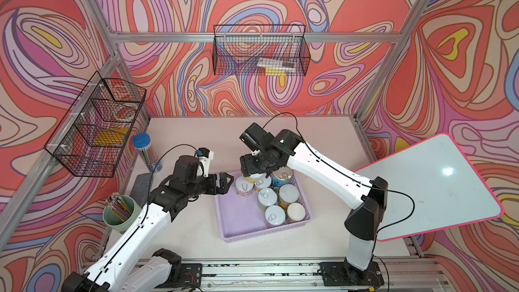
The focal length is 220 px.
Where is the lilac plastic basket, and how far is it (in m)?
(243, 218), 0.874 m
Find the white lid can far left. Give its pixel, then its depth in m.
(267, 196), 0.873 m
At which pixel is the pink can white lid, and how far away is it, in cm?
(274, 215), 82.7 cm
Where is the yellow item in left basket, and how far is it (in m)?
(115, 137), 0.728 m
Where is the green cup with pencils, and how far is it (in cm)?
(115, 202), 74.0 cm
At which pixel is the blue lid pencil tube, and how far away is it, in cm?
(142, 141), 86.7 cm
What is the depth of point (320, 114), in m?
1.263
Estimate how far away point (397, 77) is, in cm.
97.5
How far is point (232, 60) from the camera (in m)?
1.021
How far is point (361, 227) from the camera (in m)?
0.481
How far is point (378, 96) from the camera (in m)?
1.096
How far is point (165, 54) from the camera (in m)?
0.985
